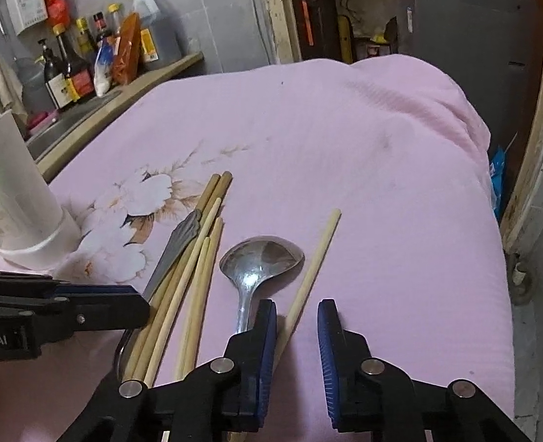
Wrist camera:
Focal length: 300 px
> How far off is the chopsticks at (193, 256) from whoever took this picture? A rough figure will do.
Approximately 7 in.
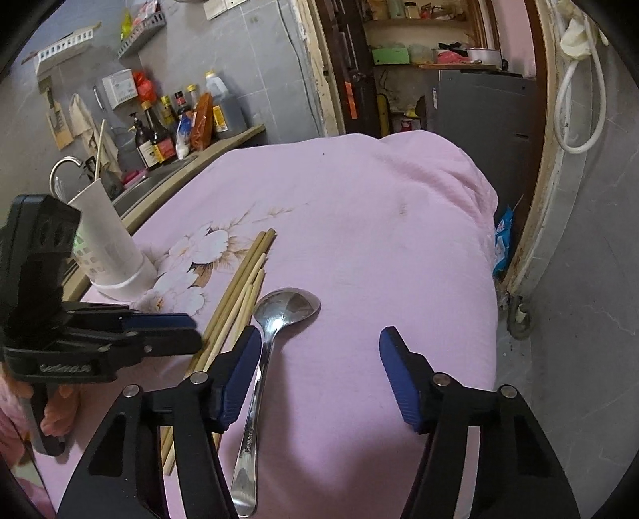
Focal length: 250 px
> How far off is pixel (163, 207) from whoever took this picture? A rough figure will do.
Approximately 15 in.
